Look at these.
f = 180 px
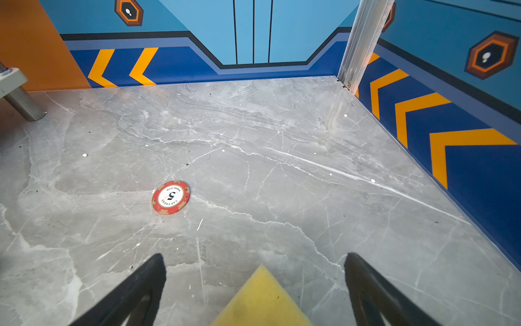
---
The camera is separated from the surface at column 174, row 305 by 6 inches.
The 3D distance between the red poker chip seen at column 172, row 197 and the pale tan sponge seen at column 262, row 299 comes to 5 inches.
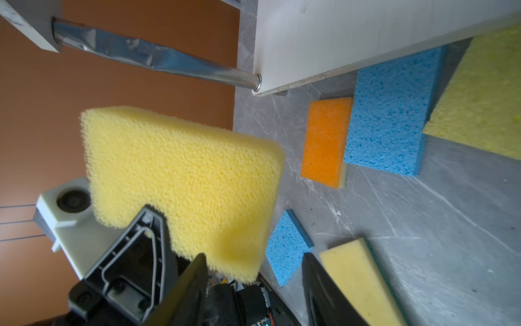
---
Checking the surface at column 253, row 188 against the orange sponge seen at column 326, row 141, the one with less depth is the surface at column 253, row 188.
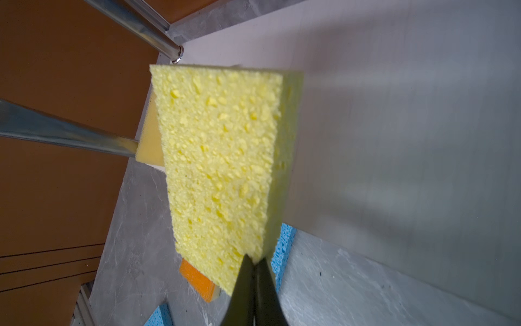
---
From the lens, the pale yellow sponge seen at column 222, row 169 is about 3 inches away.
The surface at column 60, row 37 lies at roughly 16 inches from the camera.
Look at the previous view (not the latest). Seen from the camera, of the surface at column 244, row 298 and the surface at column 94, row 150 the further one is the surface at column 244, row 298.
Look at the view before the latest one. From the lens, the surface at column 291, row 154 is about 14 inches away.
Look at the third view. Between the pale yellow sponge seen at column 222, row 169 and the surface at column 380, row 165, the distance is 4 inches.
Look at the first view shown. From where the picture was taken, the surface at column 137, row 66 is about 15 inches away.
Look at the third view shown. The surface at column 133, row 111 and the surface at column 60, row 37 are 8 inches apart.
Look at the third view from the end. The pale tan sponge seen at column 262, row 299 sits 5 inches from the camera.
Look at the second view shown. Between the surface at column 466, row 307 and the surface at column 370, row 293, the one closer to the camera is the surface at column 466, row 307.
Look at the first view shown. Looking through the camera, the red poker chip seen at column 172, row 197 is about 8 inches away.
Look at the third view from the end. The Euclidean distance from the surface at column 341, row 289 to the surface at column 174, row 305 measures 5 inches.
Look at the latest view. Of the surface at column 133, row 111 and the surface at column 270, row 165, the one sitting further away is the surface at column 133, row 111.
